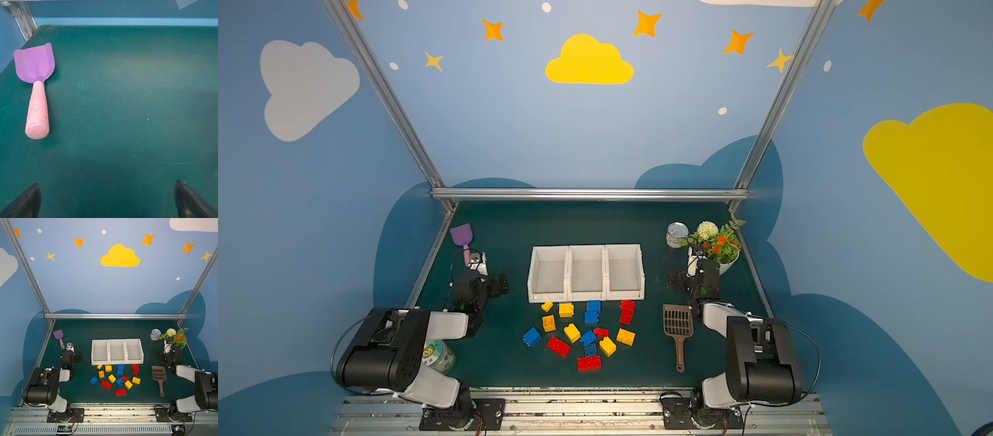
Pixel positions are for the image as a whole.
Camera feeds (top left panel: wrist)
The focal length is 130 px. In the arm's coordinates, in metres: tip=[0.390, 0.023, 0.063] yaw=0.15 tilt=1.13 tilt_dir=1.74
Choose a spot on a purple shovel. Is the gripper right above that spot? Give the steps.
Purple shovel: at (34, 66)
Where the gripper would land: (107, 196)
Offset right in the picture ≈ -0.122 m
Offset up in the picture ≈ 0.175 m
Picture right, in the arm's axes = (cos(yaw), sin(yaw)) = (cos(0.15), sin(0.15)) = (0.989, 0.149)
Picture up, in the arm's axes = (-sin(yaw), cos(yaw)) = (-0.149, 0.989)
Move = offset right × picture right + offset up × picture up = -0.122 × (0.989, 0.149) + 0.175 × (-0.149, 0.989) = (-0.147, 0.155) m
Goal = tip + move = (0.390, 0.023) + (-0.147, 0.155) = (0.243, 0.178) m
Length of the move = √((-0.147)² + 0.155²) = 0.214 m
Lined up (within 0.02 m)? 0.214 ≥ 0.02, so no
